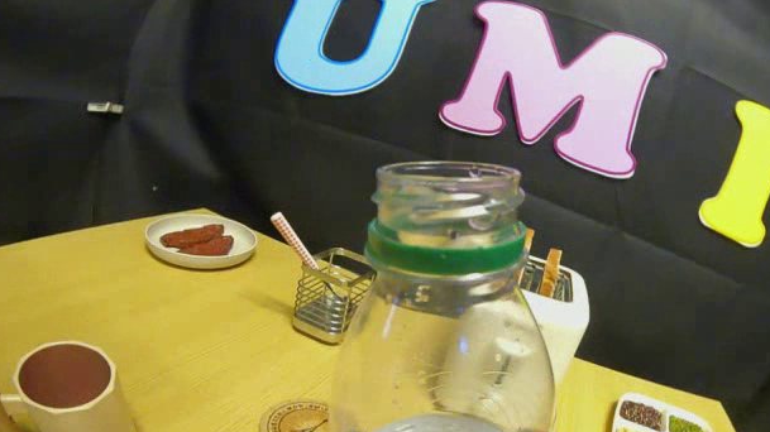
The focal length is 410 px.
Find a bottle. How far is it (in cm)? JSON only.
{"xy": [440, 385], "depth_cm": 8.7}
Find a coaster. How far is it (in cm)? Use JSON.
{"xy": [295, 423], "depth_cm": 33.1}
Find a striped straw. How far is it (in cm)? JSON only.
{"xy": [316, 265], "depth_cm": 45.7}
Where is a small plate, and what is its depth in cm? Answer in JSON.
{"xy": [182, 221], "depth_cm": 67.3}
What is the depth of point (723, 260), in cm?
61.4
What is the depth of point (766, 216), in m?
0.575
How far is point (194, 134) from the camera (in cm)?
80.5
